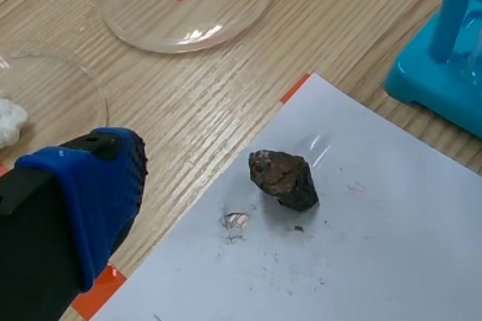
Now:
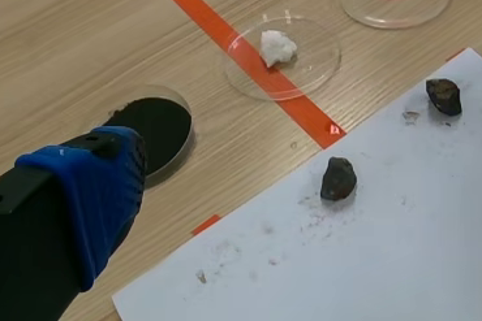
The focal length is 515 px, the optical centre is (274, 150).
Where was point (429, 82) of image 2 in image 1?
[253, 162]
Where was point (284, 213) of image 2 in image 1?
out of view
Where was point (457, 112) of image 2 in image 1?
[311, 203]
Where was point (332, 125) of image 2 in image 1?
hidden
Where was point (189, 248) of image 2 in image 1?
out of view
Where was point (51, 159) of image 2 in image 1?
on the gripper
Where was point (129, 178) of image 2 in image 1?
on the gripper
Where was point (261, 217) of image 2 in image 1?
out of view
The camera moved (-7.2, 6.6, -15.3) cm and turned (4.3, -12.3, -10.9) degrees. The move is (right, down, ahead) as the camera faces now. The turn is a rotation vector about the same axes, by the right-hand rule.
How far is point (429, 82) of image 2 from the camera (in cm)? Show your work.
Match in image 1: (253, 162)
Lens distortion: small
Without the rotation = (253, 162) rotated by (-4.3, 12.3, 10.9) degrees = (358, 208)
Shift in y = 208 − 82 = 126 px
Pixels from centre = 208 − 150 = 58 px
Depth = (focal length × move down − pixels from centre × move ahead) / shift = (515 × 6.6 − 58 × (-15.3)) / 126 = (3399 − (-887.4)) / 126 = 4286.4 / 126 = 34.0 cm
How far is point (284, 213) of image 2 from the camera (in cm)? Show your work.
Match in image 1: out of view, so can't triangulate
Estimated depth ≈ 31.9 cm
